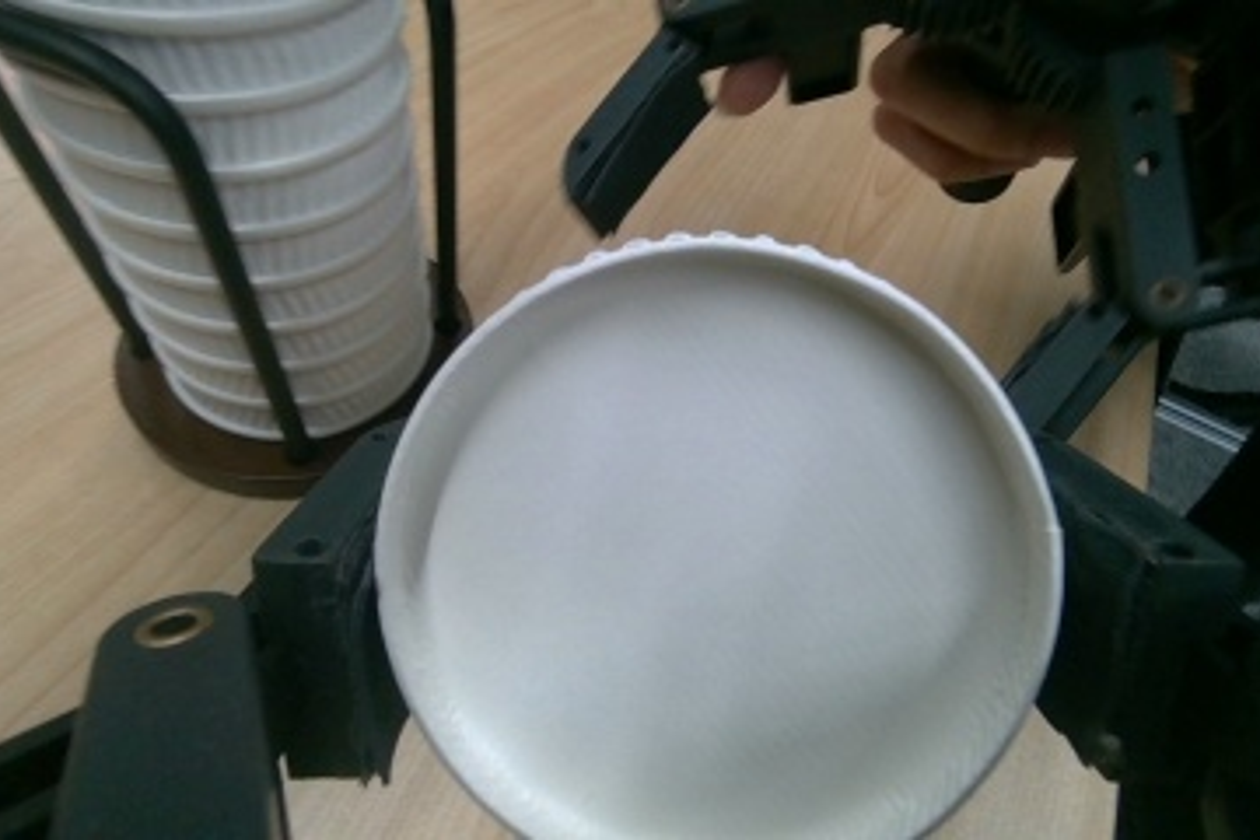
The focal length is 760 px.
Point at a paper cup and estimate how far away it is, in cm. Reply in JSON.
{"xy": [719, 579], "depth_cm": 7.4}
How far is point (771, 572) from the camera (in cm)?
7.3
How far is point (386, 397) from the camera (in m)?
0.226
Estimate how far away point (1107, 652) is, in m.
0.069
